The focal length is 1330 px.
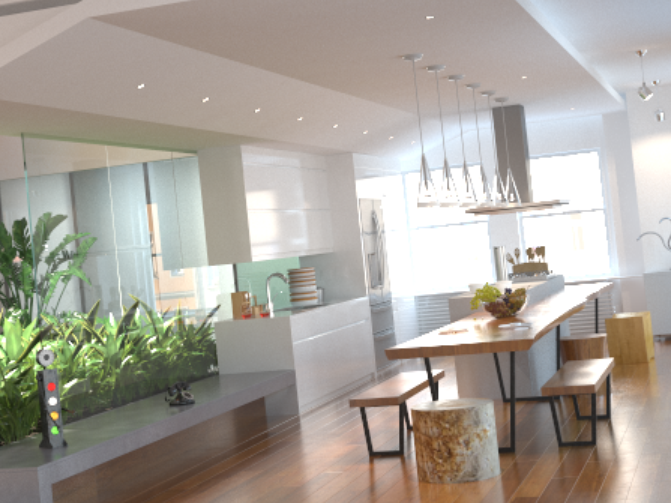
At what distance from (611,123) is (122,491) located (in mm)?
8823

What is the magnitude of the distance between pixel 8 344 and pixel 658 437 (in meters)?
4.20

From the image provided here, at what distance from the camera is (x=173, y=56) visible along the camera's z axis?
736cm

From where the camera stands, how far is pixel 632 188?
49.5 ft

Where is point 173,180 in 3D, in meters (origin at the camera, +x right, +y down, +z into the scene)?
(-1.31, -0.57, 10.66)

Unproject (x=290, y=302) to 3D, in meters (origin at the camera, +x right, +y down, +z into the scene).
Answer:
(-0.44, 0.49, 12.86)

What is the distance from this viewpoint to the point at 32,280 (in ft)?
37.3

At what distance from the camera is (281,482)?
7.85m

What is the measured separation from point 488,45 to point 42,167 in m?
2.99

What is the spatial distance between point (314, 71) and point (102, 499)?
10.2 feet

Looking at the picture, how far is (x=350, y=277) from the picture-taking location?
44.1 feet

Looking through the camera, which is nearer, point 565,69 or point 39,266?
point 39,266

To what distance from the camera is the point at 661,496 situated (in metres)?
6.49

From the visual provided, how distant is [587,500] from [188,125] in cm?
398

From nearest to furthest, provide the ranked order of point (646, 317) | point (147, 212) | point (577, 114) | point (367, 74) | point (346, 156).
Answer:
1. point (367, 74)
2. point (147, 212)
3. point (646, 317)
4. point (346, 156)
5. point (577, 114)

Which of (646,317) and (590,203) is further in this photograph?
(590,203)

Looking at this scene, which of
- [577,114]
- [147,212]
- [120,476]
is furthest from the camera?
[577,114]

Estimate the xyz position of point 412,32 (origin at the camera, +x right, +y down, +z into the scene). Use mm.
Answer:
(439, -1259, 7626)

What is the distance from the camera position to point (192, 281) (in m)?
10.9

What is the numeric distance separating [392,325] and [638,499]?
25.7ft

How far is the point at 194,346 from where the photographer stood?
10765mm

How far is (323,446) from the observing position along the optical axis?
9099mm

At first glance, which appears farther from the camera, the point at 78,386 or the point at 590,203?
the point at 590,203
